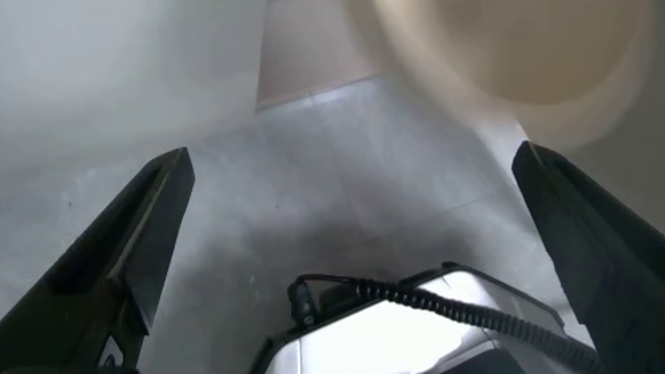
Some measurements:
Input: Of point <38, 58> and point <230, 158>, which lies nearer to the camera?
Output: Closer: point <38, 58>
Input: What's the z-distance of point <90, 66> from the camera?
Output: Approximately 32.6 centimeters.
Input: Less than 50 centimeters from the camera: is that where point <492, 162> is? (Y/N)
Output: N.
Input: Camera-to-point <176, 58> range?
Output: Maybe 36.5 centimeters.
Input: Work out how far point <250, 114> is from the camera's viewpoint.
Output: Close to 58.9 centimeters.
